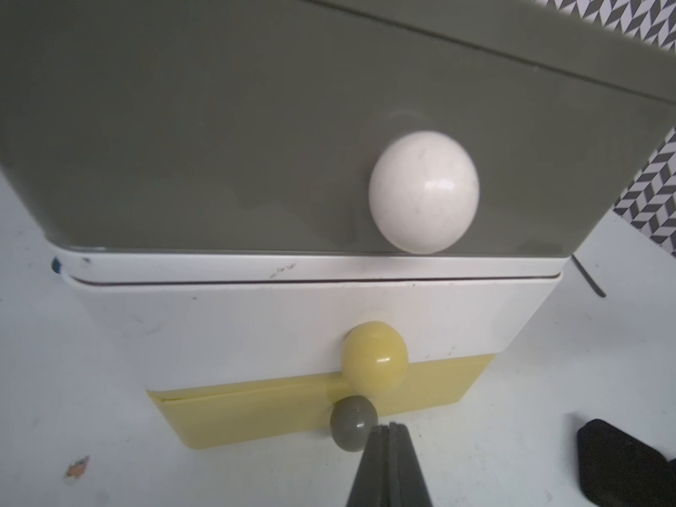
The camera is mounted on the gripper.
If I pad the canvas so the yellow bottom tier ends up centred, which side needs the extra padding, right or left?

Left.

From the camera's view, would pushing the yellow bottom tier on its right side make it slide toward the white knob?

No.

